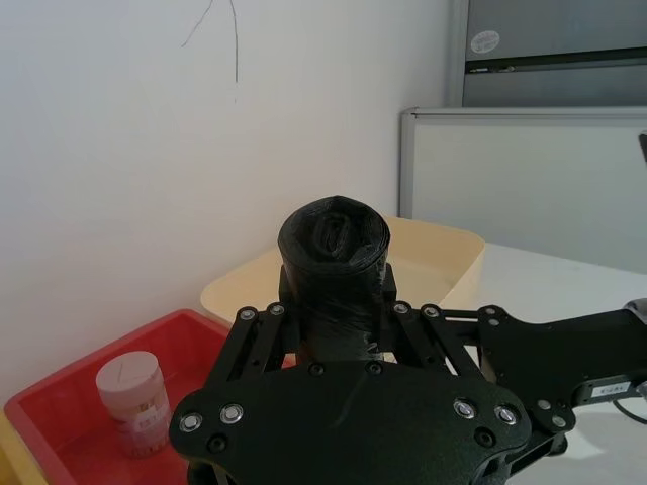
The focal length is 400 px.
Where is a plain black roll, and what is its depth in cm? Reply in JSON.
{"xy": [334, 241], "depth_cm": 15.4}
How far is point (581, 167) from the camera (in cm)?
63.6
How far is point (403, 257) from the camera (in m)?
0.671
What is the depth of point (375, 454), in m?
0.092
